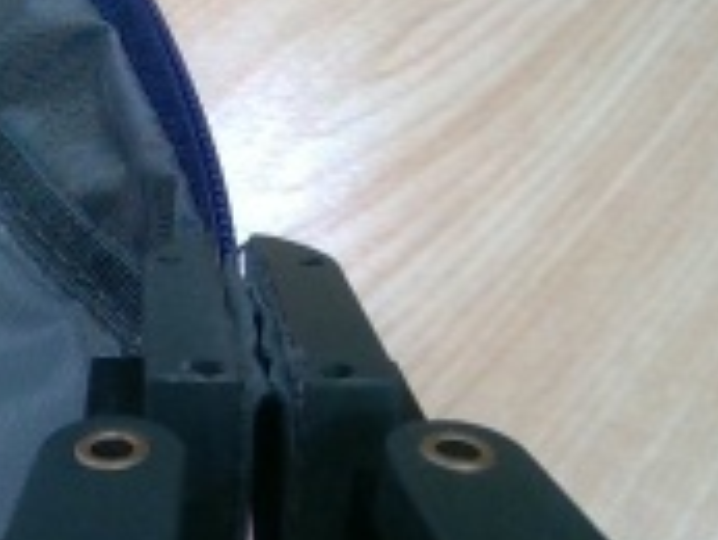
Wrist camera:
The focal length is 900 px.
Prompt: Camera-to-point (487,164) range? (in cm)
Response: 17.7

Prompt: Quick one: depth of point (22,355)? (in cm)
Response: 12.3

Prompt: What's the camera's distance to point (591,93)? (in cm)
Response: 19.4

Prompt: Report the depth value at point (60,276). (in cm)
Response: 13.2

